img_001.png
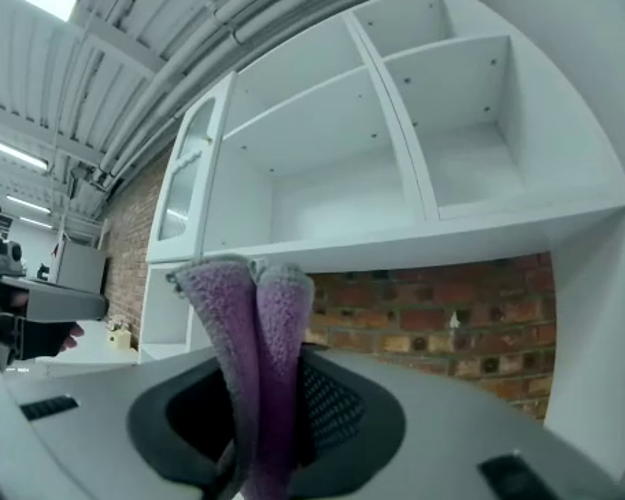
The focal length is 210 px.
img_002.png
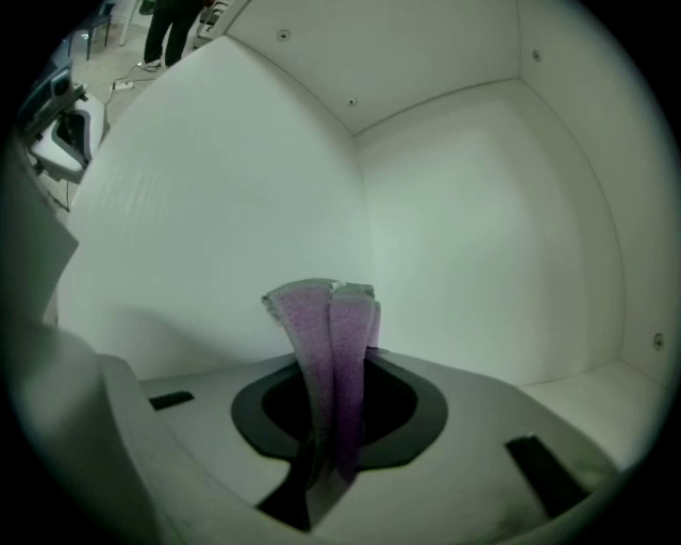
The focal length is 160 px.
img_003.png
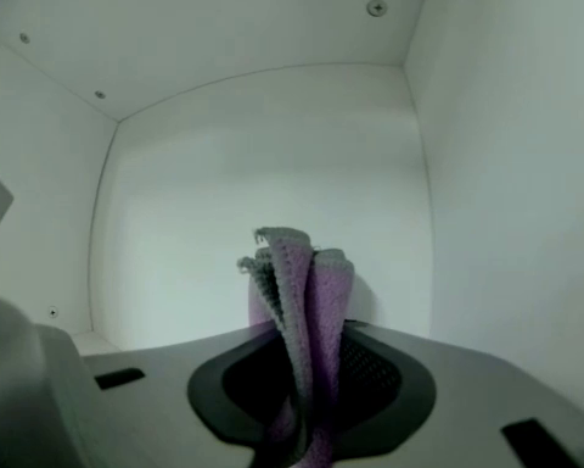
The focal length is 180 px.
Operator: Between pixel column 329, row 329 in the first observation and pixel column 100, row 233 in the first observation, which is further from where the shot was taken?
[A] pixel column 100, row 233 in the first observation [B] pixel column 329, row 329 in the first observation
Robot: A
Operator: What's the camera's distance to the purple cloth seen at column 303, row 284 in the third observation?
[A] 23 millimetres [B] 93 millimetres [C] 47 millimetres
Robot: B
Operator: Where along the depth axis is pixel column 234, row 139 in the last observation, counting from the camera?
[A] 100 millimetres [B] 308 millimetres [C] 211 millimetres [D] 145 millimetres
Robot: D
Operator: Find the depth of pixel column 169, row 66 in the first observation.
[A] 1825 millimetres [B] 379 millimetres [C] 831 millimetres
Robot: C
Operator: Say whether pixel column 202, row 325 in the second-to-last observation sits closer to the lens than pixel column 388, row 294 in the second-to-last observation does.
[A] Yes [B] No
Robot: A
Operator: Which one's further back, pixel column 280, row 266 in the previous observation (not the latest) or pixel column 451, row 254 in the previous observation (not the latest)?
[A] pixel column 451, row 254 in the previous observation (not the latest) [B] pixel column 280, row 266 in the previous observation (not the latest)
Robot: A
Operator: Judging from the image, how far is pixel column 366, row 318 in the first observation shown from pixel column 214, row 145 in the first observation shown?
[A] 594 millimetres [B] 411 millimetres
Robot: A
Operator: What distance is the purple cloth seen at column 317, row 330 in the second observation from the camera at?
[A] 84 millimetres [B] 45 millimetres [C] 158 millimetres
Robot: A
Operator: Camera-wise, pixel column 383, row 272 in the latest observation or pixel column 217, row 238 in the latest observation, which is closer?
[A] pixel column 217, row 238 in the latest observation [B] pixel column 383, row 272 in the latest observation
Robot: B
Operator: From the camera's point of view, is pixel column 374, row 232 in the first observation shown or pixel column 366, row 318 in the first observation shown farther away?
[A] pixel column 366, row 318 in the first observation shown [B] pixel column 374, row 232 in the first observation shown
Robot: A
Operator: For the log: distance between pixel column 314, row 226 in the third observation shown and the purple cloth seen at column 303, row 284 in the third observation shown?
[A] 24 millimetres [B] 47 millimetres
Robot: B
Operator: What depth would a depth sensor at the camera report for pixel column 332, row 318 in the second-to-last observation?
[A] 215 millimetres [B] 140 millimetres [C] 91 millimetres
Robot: C
